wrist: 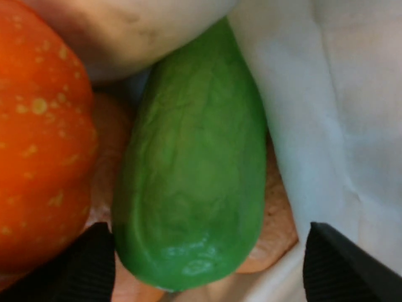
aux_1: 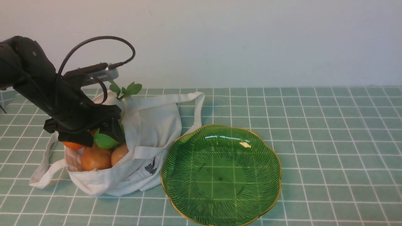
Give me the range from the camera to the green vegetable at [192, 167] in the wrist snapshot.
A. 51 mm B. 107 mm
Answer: B.
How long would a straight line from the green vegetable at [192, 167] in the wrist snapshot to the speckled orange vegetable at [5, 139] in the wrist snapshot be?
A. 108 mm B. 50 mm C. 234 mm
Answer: B.
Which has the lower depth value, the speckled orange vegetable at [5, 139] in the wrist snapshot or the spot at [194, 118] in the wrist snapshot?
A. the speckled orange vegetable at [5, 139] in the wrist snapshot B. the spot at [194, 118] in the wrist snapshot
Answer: A.
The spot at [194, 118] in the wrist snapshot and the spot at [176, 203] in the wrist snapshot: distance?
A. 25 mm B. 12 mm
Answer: A.
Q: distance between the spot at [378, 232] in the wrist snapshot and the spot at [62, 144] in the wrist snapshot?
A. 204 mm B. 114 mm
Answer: B.
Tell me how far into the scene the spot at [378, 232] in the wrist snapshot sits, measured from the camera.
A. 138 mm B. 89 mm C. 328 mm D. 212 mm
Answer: A.
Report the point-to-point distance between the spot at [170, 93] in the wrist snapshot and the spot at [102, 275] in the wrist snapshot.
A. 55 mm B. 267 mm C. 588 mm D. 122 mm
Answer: A.
